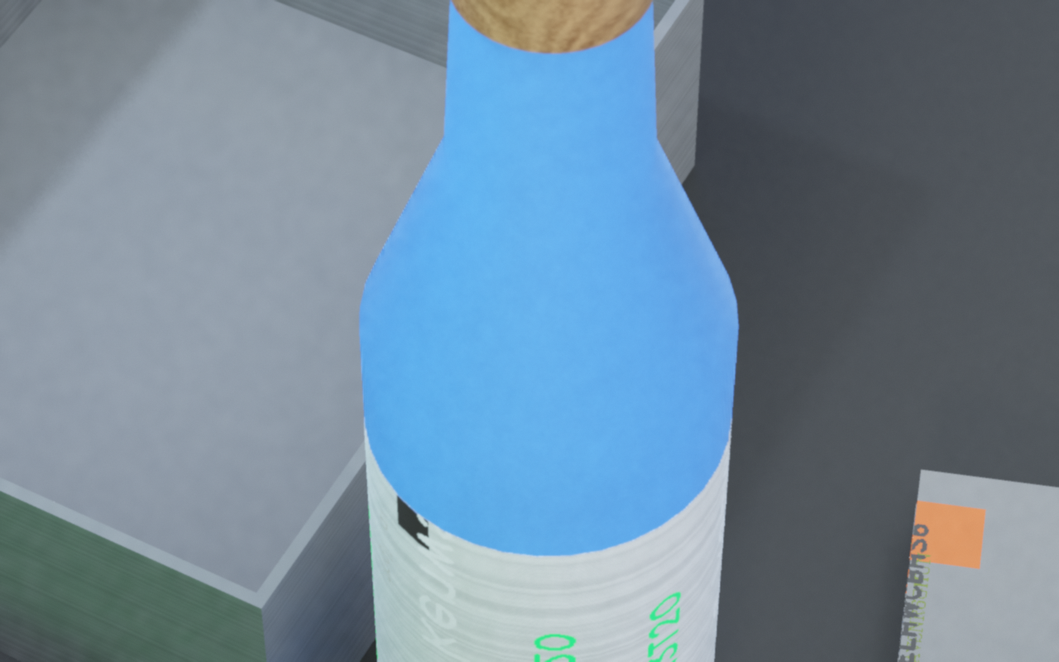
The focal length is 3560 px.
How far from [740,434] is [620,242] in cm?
20.0

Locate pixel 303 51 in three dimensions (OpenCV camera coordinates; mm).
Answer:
(-50, -62, 785)

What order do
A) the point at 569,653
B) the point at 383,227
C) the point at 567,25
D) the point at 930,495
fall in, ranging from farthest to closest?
the point at 383,227, the point at 930,495, the point at 569,653, the point at 567,25

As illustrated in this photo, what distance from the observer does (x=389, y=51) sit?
785mm

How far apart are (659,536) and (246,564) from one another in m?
0.15

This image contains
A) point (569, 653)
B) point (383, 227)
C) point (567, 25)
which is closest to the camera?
point (567, 25)

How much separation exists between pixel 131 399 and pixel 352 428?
0.150ft

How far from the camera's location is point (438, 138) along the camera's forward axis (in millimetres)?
769

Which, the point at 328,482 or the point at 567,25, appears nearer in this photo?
the point at 567,25

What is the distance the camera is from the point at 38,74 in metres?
0.78

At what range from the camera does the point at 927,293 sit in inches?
29.35

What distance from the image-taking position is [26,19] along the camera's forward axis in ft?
2.60

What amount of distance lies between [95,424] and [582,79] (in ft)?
0.81

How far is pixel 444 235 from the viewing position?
53.2 centimetres

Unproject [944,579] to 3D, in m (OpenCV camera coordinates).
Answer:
(0.080, 0.048, 0.684)

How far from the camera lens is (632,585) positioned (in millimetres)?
573

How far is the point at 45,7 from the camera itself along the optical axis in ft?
2.60

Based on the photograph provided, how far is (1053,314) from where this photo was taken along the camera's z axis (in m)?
0.74

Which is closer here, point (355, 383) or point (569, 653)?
point (569, 653)

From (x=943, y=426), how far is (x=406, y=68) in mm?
147

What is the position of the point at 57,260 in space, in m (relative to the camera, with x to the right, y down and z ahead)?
(-0.099, -0.015, 0.747)

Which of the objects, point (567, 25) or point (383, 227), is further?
point (383, 227)

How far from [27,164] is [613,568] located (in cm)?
24.2
